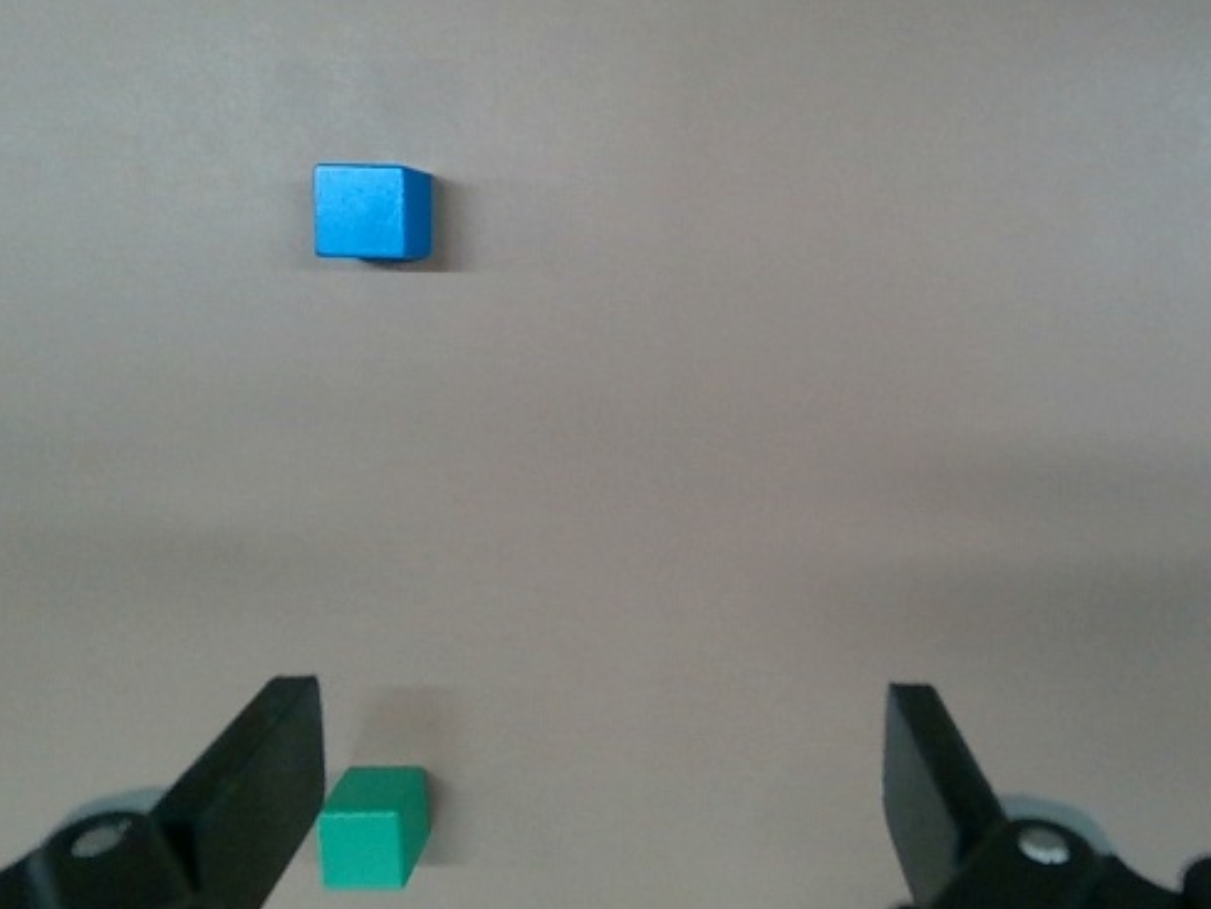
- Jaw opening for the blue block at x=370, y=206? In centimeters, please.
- It measures about 6.2 cm.
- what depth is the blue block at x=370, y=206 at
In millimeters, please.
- The blue block at x=370, y=206 sits about 500 mm away.
